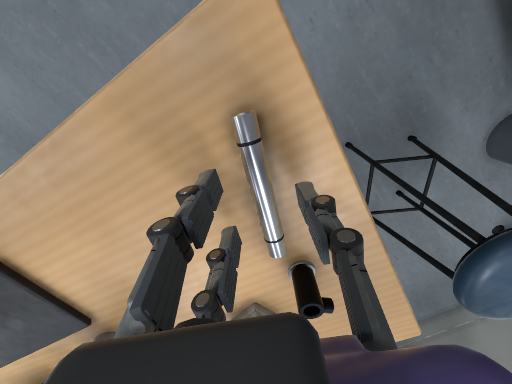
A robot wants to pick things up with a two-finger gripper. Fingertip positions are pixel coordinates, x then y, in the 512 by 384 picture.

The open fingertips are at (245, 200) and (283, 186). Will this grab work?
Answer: Yes

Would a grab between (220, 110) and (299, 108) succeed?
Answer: No

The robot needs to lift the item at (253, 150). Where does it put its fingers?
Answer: [[240, 195], [285, 185]]

